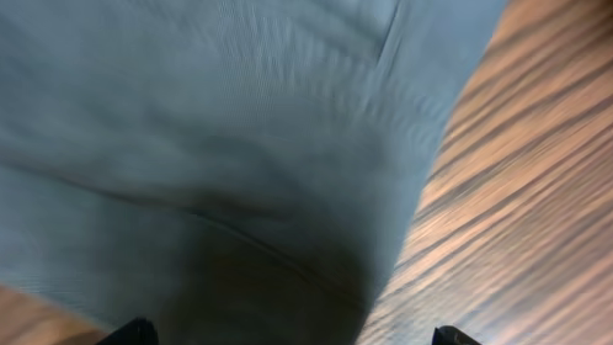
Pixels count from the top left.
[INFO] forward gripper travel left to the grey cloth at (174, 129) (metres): 0.042
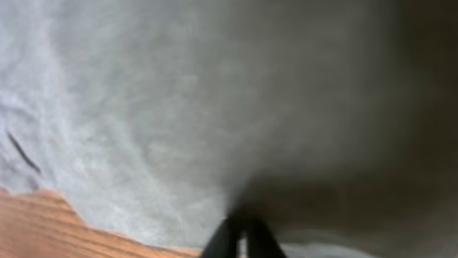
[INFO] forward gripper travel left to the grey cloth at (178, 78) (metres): 0.018
